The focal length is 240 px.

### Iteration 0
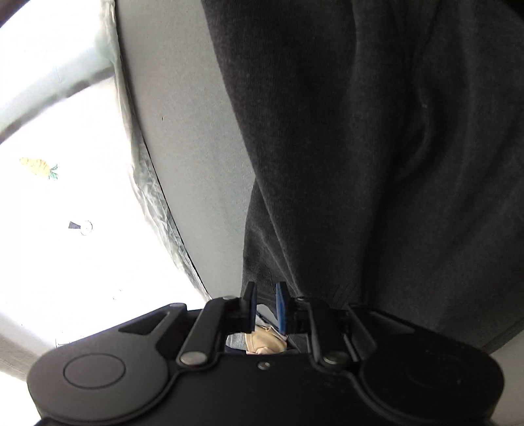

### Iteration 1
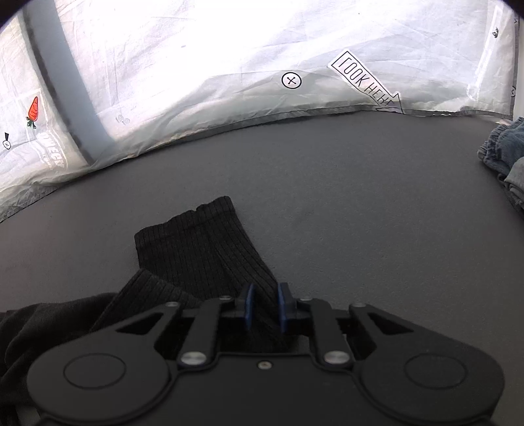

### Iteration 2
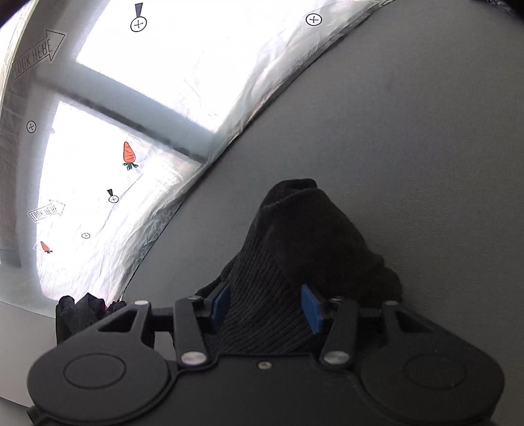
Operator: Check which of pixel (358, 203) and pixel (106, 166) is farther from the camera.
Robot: pixel (106, 166)
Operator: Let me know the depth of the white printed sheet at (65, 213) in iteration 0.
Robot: 26.8 centimeters
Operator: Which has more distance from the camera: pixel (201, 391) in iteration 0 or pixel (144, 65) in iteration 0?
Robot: pixel (144, 65) in iteration 0
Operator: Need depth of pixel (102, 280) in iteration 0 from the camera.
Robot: 38.0 centimeters
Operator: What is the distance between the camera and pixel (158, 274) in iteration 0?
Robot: 51.6 centimeters
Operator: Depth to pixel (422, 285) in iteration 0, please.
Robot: 12.4 centimeters
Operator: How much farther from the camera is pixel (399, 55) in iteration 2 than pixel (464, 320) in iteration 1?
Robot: 12.9 centimeters
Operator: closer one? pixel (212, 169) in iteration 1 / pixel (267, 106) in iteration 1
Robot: pixel (212, 169) in iteration 1
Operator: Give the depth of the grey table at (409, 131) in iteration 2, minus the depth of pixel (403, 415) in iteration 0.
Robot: 19.3 centimeters
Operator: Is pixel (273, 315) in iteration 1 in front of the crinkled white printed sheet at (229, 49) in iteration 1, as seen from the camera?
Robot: yes
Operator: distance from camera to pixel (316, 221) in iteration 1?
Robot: 21.1 centimeters
